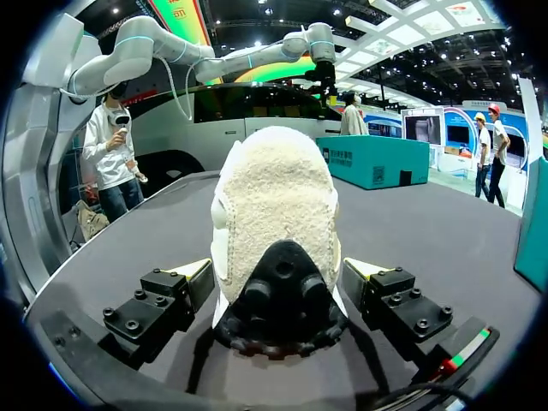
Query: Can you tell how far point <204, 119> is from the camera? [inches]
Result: 90.1in from the camera.
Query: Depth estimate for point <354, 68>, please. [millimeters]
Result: That's 4788mm.
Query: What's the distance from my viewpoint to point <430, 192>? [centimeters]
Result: Looks like 37.5cm.
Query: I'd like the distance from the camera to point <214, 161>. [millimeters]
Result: Around 2442mm.
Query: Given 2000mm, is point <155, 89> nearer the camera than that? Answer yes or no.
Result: No.
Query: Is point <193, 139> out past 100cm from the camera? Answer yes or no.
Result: Yes.
